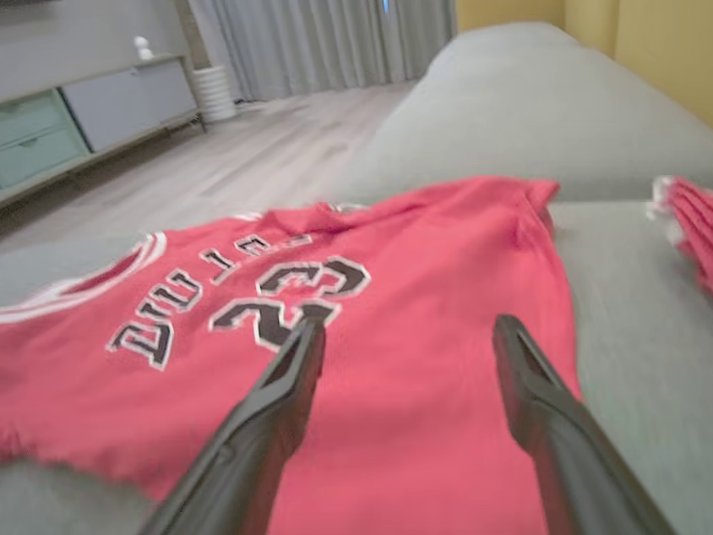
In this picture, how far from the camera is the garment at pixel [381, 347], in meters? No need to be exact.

0.20 m

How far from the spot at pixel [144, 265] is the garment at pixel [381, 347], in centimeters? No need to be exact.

27 cm

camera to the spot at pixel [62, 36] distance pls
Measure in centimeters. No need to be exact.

246 cm

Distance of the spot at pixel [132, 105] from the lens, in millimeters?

2450 mm

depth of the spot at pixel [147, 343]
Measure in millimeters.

267 mm

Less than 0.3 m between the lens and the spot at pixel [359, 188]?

no

